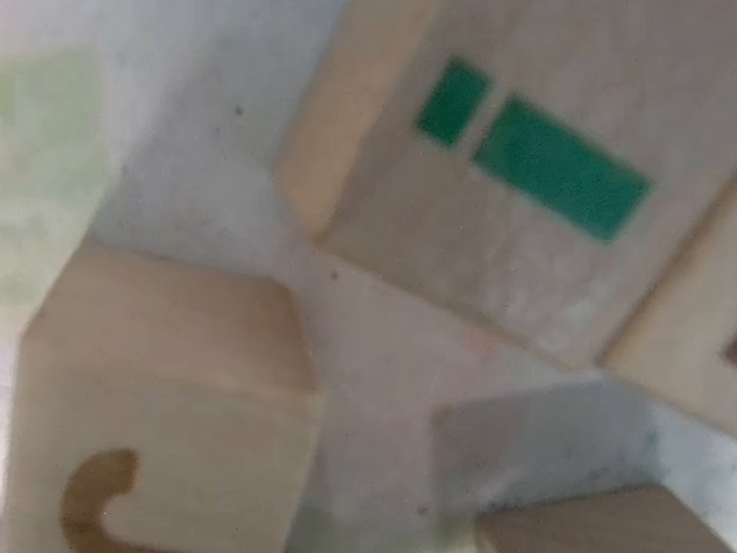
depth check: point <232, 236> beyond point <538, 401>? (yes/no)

no

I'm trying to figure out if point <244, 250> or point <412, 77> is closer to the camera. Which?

point <412, 77>

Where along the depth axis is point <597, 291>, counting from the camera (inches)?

2.4 inches

